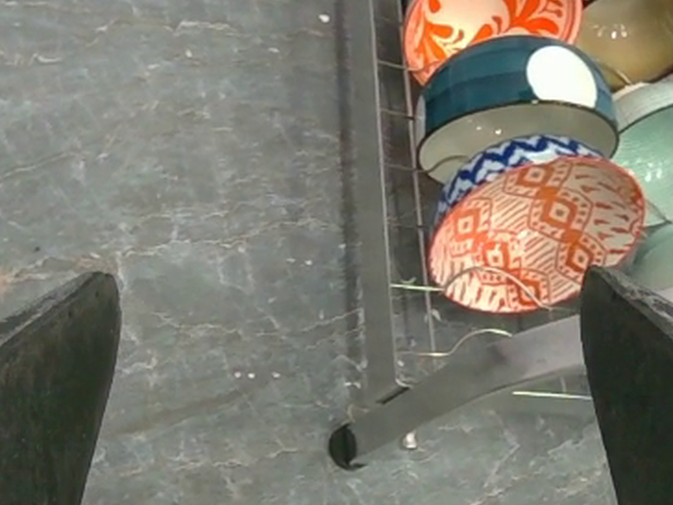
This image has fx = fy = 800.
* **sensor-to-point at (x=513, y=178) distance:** 45.2 cm
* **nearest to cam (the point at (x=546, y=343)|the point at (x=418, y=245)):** the point at (x=546, y=343)
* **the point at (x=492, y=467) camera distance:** 45.9 cm
